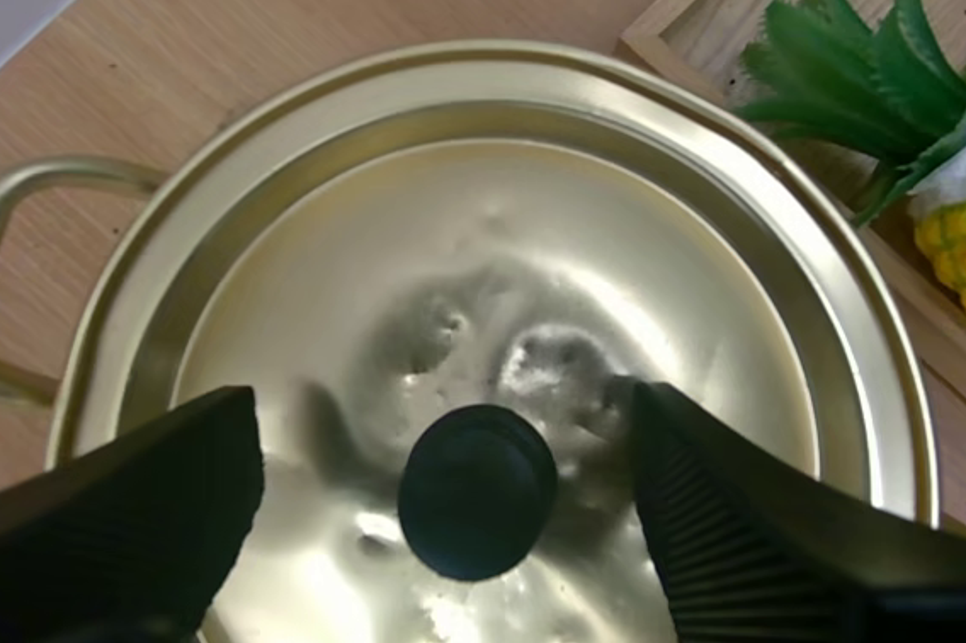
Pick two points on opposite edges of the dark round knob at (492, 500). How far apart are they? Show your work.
Real size ≈ 2.4 cm
Edge pixels: (408, 458), (543, 526)
Apparent size = sqrt((543 - 408)^2 + (526 - 458)^2) = 151 px
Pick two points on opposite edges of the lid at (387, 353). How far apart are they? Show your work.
Real size ≈ 16.4 cm
Edge pixels: (71, 355), (908, 350)
Apparent size = sqrt((908 - 71)^2 + (355 - 350)^2) = 837 px
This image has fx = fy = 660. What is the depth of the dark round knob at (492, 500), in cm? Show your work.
Depth = focal length * real size / apparent size = 660 * 2.4 / 151 = 10.5 cm
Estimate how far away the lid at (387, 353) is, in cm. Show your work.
Depth = focal length * real size / apparent size = 660 * 16.4 / 837 = 12.9 cm
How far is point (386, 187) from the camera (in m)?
0.14
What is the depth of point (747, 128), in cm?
13.3
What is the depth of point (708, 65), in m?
0.21
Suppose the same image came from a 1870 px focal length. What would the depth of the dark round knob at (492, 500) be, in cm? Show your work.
Depth = focal length * real size / apparent size = 1870 * 2.4 / 151 = 29.7 cm
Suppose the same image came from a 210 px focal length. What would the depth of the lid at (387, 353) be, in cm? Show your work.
Depth = focal length * real size / apparent size = 210 * 16.4 / 837 = 4.1 cm
